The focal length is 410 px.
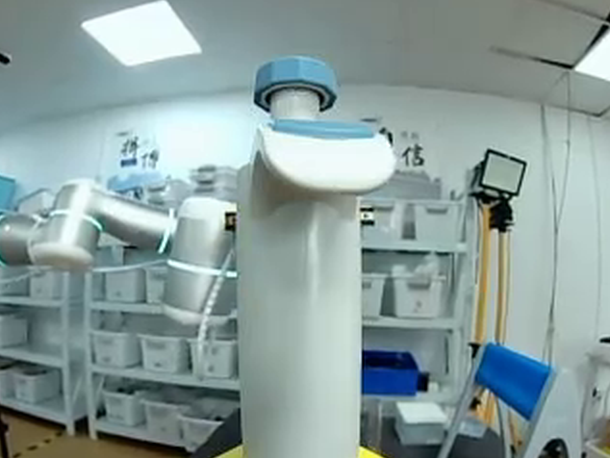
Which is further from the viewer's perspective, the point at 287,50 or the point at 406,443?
the point at 287,50

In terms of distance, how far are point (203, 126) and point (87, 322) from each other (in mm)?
1678

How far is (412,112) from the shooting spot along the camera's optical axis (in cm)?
284.5

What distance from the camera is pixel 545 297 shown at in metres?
2.510

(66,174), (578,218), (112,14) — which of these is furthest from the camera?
(66,174)

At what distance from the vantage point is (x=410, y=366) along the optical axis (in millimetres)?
2236

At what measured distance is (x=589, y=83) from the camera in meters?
2.286

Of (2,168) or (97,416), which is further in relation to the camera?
(2,168)

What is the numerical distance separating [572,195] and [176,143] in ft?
10.066

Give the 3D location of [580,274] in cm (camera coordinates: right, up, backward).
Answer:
(204.7, -24.2, -251.5)

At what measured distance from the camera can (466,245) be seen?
2117 millimetres

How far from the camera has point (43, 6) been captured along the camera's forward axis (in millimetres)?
1744

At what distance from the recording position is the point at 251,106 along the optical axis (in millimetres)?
3011

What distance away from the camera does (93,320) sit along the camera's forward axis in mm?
2763

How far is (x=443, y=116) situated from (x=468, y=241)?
1.134 m

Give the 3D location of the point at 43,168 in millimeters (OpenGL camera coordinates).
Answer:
(-2408, 673, -3205)

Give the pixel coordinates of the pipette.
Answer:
(301, 430)

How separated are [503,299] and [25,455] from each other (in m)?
3.123
